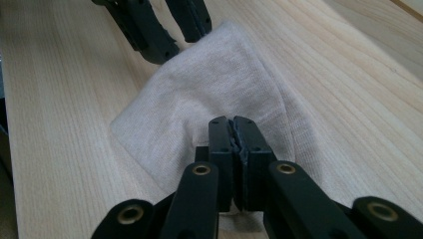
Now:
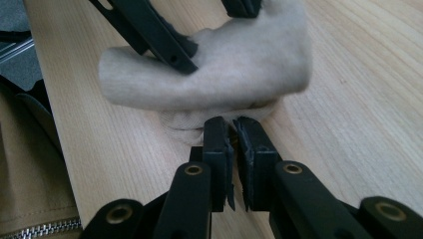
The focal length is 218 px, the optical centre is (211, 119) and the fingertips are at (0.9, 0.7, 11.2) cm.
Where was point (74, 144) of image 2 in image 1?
[28, 172]
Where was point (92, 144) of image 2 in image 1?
[48, 173]
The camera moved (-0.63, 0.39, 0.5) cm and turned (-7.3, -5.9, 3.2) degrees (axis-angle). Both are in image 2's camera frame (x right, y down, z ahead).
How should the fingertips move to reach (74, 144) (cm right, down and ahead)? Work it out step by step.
Match in image 1: (28, 172)
Lens distortion: small
Corrected for the turn = (28, 172) rotated by (7.3, 5.9, -3.2) degrees = (69, 149)
Disparity in x = 69 - 74 = -5 px, too small to triangulate
Estimated depth ≈ 13.2 cm
Right of the camera = (x - centre x) · depth / focal length = (74 - 211) · 13.2 / 218 = -8.3 cm
Down from the camera = (y - centre y) · depth / focal length = (144 - 119) · 13.2 / 218 = 1.5 cm
From the fingertips = (right, down, depth) - fingertips = (-8.3, 1.5, 13.2) - (0.9, 0.7, 11.2) = (-9.2, 0.8, 2.0) cm
Between the fingers? no
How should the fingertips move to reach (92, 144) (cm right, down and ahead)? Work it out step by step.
Match in image 1: (48, 173)
Lens distortion: small
Corrected for the turn = (48, 173) rotated by (7.3, 5.9, -3.2) degrees = (86, 149)
Disparity in x = 86 - 92 = -6 px, too small to triangulate
Estimated depth ≈ 13.0 cm
Right of the camera = (x - centre x) · depth / focal length = (92 - 211) · 13.0 / 218 = -7.1 cm
Down from the camera = (y - centre y) · depth / focal length = (144 - 119) · 13.0 / 218 = 1.5 cm
From the fingertips = (right, down, depth) - fingertips = (-7.1, 1.5, 13.0) - (0.9, 0.7, 11.2) = (-8.0, 0.8, 1.8) cm
Between the fingers? no
